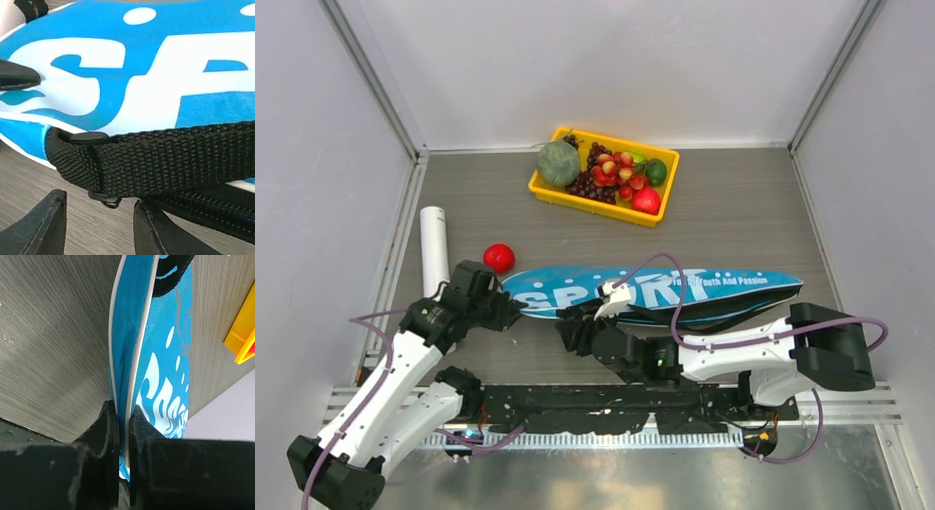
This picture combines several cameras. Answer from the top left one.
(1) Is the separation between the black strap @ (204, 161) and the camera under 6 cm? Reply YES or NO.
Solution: NO
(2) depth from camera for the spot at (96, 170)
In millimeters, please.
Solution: 118 mm
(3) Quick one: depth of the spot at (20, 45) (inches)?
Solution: 9.2 in
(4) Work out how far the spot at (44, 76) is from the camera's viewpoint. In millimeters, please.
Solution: 204 mm
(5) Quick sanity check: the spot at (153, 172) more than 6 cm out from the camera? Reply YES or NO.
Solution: YES
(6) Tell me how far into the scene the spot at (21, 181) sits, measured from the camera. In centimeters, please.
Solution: 37.2 cm
